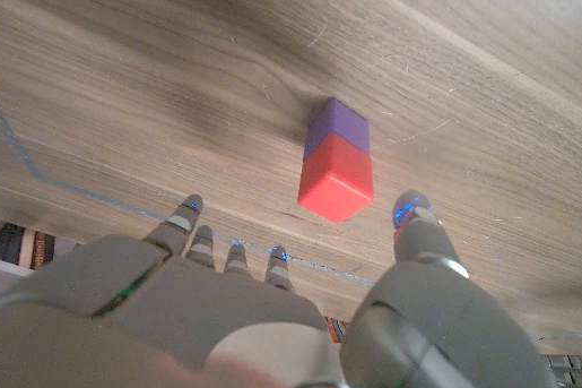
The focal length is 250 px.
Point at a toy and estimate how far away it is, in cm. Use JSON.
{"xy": [338, 161], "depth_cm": 17.0}
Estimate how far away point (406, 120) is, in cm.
21.6
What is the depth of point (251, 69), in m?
0.20
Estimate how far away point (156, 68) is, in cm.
21.8
